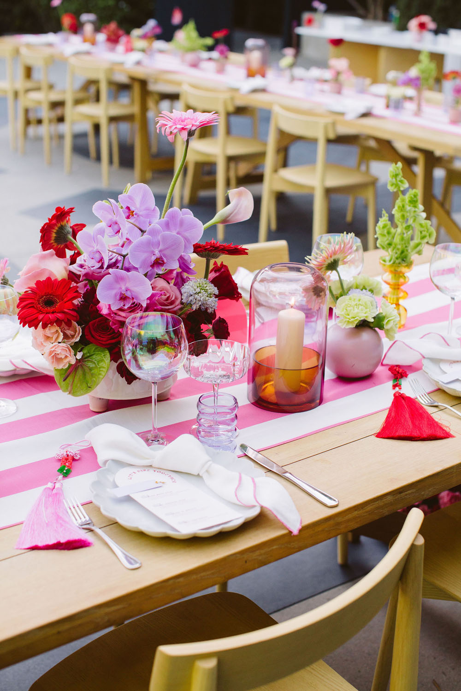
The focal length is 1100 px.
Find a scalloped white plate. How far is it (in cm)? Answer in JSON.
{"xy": [155, 524], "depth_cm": 148.8}
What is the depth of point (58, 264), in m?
1.722
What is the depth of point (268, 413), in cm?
182.0
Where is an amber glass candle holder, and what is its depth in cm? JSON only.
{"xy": [287, 338], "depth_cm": 179.9}
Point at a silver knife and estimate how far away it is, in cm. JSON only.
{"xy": [289, 477], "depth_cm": 161.4}
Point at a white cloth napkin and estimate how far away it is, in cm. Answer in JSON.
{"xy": [196, 465], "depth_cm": 158.7}
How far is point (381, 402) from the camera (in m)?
1.859
